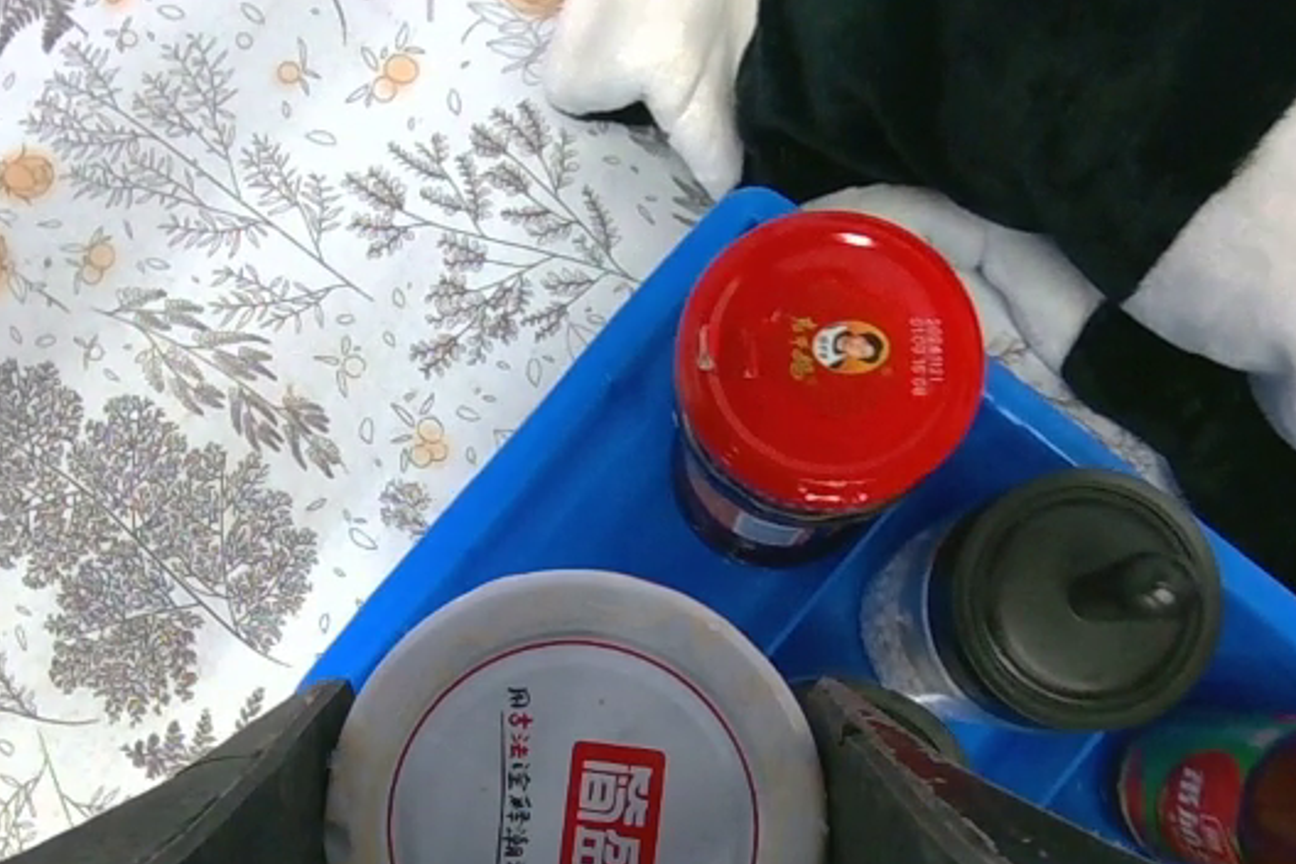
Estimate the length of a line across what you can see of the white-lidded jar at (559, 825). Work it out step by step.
Physical span: about 5.9 cm
Opposite edges: (327, 825), (823, 825)
Span in the image = 823 - 327 = 496 px
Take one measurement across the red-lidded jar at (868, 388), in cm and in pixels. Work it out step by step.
Physical span: about 6.4 cm
Opposite edges: (675, 385), (979, 391)
Span in the image = sqrt((979 - 675)^2 + (391 - 385)^2) = 304 px
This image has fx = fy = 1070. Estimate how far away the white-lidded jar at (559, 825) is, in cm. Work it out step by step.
Distance = focal length * physical span / span in the image = 1070 * 5.9 / 496 = 12.7 cm
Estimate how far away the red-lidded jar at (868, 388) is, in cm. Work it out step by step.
Distance = focal length * physical span / span in the image = 1070 * 6.4 / 304 = 22.5 cm
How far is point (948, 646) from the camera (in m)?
0.256
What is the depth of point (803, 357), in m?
0.226
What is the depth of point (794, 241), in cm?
22.9
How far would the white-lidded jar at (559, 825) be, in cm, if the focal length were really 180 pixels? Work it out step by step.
Distance = focal length * physical span / span in the image = 180 * 5.9 / 496 = 2.1 cm
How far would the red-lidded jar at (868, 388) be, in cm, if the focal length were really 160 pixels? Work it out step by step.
Distance = focal length * physical span / span in the image = 160 * 6.4 / 304 = 3.4 cm
